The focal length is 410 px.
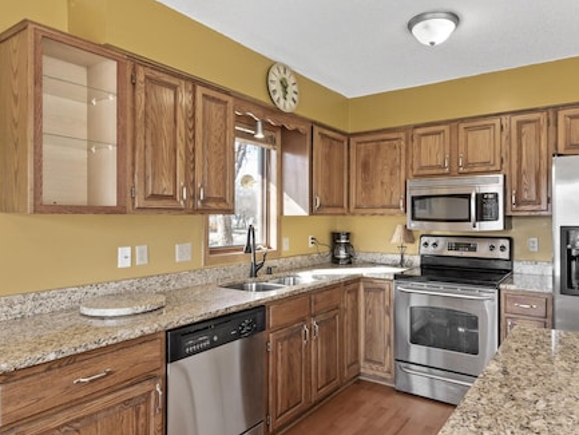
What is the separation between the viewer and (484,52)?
2.83 m

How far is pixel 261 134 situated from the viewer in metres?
3.22

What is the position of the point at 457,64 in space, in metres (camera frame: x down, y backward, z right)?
(-1.20, -3.09, 1.33)

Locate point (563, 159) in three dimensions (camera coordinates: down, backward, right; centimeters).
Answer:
(-36, -235, 171)

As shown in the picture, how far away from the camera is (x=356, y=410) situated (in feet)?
9.54

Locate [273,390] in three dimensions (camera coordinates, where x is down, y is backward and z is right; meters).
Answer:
(1.06, -2.53, -0.09)

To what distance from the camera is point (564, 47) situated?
8.76 feet

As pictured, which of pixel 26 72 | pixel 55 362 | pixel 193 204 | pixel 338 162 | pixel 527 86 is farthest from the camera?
pixel 338 162

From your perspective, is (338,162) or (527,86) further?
(338,162)

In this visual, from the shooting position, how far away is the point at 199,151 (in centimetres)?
254

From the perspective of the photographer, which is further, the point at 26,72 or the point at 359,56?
the point at 359,56

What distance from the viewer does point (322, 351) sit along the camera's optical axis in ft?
9.67

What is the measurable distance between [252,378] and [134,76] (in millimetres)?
1764

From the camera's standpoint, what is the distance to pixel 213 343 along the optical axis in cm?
215

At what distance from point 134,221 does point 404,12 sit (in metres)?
2.00

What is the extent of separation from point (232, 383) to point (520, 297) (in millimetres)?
1957

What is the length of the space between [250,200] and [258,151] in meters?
0.43

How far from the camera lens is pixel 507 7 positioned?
2193 millimetres

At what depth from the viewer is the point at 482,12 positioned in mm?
2272

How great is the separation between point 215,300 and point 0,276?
982mm

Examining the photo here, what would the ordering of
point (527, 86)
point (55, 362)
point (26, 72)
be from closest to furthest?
point (55, 362)
point (26, 72)
point (527, 86)

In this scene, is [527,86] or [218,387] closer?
[218,387]

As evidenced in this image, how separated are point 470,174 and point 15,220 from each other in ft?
9.97
